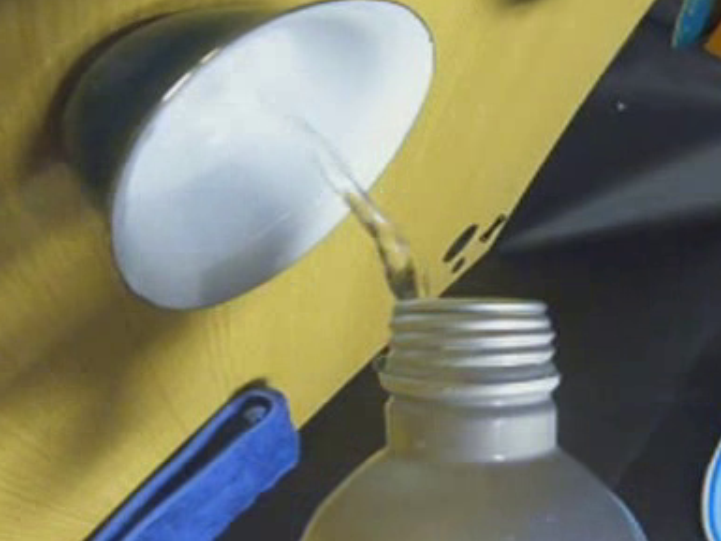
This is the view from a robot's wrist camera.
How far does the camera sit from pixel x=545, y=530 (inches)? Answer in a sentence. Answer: The distance between the lens and pixel x=545, y=530 is 2.8 inches.
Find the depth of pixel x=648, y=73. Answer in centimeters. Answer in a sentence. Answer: Seen from the camera, pixel x=648, y=73 lies at a depth of 62.7 centimeters.
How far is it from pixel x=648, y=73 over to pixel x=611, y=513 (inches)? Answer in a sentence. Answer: The direct distance between pixel x=648, y=73 and pixel x=611, y=513 works out to 27.8 inches.
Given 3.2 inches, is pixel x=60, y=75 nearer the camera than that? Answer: No
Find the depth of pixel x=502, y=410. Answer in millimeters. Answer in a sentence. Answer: The camera is separated from pixel x=502, y=410 by 81 millimeters.
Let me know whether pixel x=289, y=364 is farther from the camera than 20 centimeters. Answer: Yes
